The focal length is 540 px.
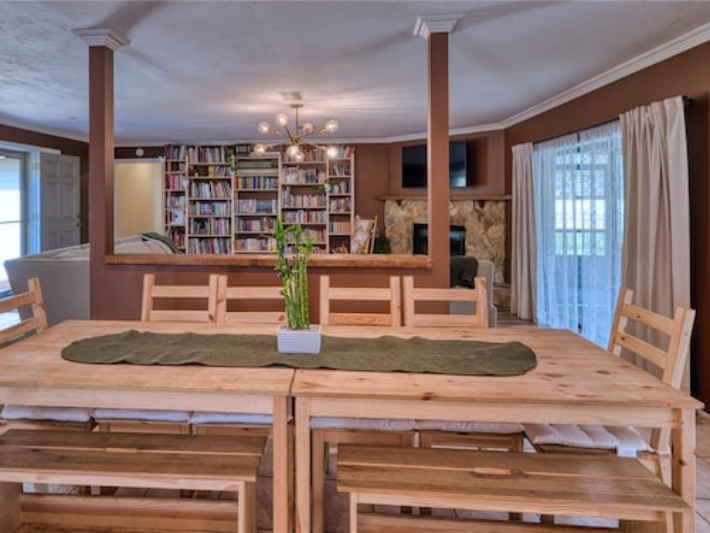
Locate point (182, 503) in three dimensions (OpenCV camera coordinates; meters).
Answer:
(-0.58, 0.79, 1.78)

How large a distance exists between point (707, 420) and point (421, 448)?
2.31 meters

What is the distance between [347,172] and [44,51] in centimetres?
515

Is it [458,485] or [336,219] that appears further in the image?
[336,219]

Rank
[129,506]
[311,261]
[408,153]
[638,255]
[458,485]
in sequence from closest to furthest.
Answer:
[458,485]
[129,506]
[311,261]
[638,255]
[408,153]

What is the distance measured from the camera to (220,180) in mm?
8332

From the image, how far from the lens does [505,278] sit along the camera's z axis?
21.9ft

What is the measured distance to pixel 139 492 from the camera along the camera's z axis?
7.32 ft

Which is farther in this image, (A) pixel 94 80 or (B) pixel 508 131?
(B) pixel 508 131

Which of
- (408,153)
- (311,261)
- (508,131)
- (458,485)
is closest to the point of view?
(458,485)

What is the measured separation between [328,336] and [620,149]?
318 centimetres

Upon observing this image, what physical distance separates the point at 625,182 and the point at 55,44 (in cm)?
393

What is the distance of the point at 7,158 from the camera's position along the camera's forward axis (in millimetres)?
6679

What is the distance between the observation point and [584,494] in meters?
1.48

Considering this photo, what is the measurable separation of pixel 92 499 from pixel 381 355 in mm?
1104

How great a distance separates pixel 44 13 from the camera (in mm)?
2858

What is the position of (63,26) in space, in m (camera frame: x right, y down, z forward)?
(-1.69, -1.39, 3.06)

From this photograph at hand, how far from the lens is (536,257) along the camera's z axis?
18.6 feet

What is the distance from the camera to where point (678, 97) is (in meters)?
3.40

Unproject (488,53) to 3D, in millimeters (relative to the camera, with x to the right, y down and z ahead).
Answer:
(905, -1456, 3747)

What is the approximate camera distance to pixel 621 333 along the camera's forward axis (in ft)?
6.93

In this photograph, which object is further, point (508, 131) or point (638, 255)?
point (508, 131)

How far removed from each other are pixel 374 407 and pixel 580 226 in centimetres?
388
